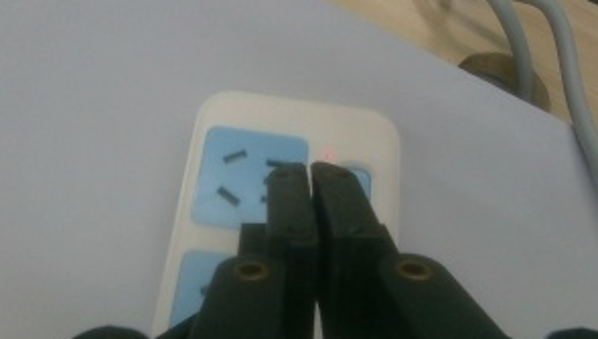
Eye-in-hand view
Looking through the camera, the power strip at <246, 130> is about 149 mm away.
Measured from the camera, the point at <442, 291> is 66 mm away.
The z-distance from the camera to the point at <169, 21> is 196 mm.
The range from the camera to the point at <78, 260> is 155 mm.
The distance between the lens and the point at <461, 74> is 204 mm.
In camera coordinates, the point at <438, 275> has a depth of 70 mm.
Seen from the camera, the point at <217, 29> lies at a depth of 197 mm.
The z-distance from the camera to the point at <343, 315> is 79 mm.
